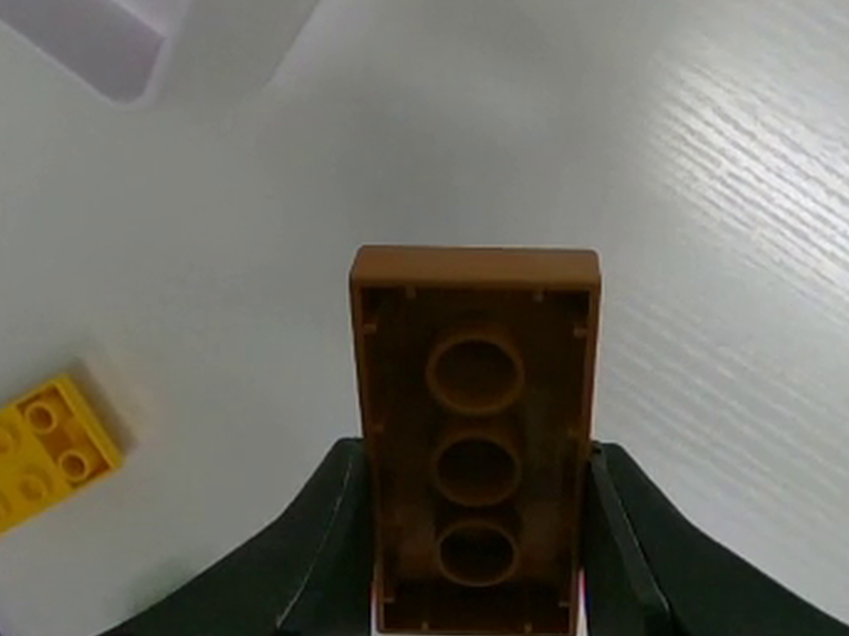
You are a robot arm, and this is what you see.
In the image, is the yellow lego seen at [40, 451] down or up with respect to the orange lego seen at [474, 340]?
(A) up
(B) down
B
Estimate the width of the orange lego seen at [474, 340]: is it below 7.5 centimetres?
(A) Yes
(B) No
A
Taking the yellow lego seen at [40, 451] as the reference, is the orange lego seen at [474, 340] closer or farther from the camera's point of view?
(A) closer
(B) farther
A
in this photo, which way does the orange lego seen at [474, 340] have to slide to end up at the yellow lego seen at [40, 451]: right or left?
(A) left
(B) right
A
